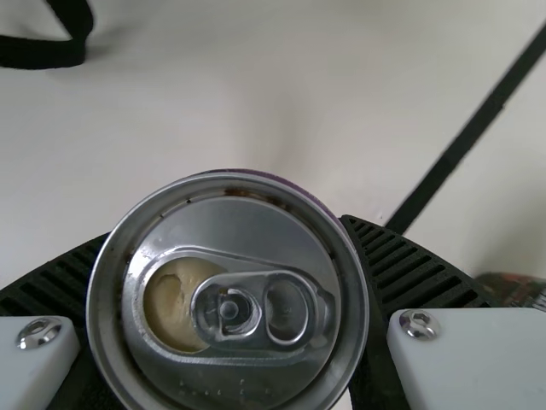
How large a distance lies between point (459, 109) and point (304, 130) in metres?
0.144

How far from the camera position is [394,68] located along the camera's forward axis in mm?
299

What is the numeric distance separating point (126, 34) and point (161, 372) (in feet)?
0.981

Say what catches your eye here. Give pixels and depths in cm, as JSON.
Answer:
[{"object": "can", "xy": [256, 342], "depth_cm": 7.0}]

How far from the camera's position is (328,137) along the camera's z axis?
0.975 feet

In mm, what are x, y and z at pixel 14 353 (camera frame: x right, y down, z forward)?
(-48, 28, 62)

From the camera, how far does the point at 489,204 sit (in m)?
0.307

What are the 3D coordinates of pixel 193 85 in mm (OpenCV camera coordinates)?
(-70, -103, 289)

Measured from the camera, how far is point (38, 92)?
282 mm

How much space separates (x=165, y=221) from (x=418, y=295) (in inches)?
2.40

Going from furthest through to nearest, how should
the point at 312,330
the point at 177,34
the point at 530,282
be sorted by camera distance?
the point at 177,34 > the point at 530,282 > the point at 312,330

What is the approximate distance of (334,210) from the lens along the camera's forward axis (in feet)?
0.980

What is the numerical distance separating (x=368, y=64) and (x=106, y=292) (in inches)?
11.54

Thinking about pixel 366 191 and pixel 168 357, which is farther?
pixel 366 191

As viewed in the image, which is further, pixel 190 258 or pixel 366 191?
pixel 366 191

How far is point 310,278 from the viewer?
0.074m

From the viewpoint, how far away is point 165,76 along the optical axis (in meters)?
0.288

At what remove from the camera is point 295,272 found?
0.243 feet
